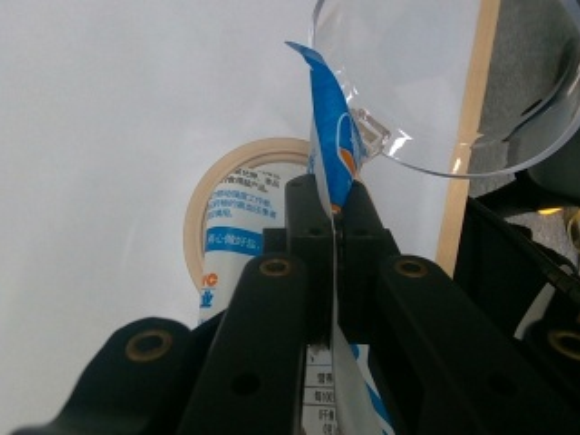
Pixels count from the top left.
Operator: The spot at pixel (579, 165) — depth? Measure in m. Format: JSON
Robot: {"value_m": 0.332}
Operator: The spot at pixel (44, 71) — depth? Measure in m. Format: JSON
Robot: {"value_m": 0.228}
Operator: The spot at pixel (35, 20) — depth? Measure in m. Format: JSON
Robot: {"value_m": 0.229}
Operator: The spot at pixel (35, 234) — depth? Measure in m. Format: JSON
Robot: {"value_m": 0.220}
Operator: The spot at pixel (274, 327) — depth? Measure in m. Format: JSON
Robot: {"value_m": 0.064}
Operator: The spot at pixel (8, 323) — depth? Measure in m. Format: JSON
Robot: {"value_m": 0.213}
